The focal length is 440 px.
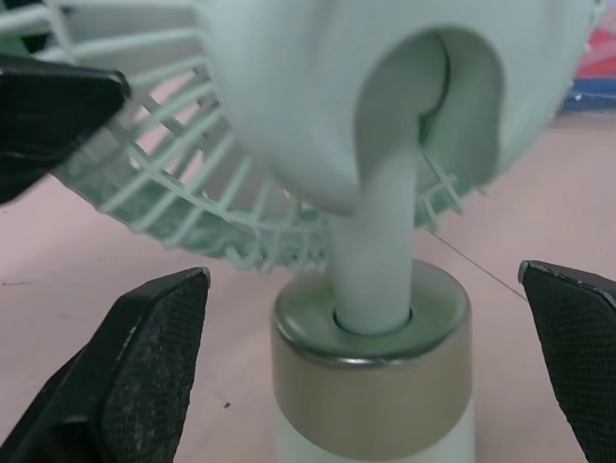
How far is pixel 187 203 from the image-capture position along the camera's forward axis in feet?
0.344

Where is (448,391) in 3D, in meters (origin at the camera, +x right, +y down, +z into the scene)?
(0.037, 0.043, 0.116)

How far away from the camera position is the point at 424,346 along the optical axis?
108 mm

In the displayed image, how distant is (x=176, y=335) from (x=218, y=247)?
38 millimetres

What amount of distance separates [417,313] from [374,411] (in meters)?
0.028

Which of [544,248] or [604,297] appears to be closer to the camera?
[604,297]

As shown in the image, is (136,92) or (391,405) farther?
(391,405)

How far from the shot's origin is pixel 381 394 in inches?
4.29

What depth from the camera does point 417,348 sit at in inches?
4.24

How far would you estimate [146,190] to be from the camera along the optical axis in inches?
3.93

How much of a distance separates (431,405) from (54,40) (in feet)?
0.376

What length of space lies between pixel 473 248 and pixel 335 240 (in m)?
0.192

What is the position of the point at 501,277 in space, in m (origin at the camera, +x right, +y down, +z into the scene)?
(0.110, 0.026, 0.246)

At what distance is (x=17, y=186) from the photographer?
3.13 inches

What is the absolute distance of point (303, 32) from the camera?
0.063 metres

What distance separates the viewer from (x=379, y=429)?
0.369ft

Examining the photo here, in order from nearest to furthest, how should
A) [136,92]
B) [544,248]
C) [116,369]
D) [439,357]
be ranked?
[116,369] < [136,92] < [439,357] < [544,248]

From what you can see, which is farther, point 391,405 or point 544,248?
point 544,248

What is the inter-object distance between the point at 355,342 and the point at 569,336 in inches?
1.94

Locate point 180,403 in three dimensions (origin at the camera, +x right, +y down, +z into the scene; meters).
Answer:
(-0.023, 0.031, 0.079)

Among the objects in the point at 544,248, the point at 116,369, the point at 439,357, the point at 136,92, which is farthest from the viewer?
the point at 544,248

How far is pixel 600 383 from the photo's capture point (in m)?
0.069
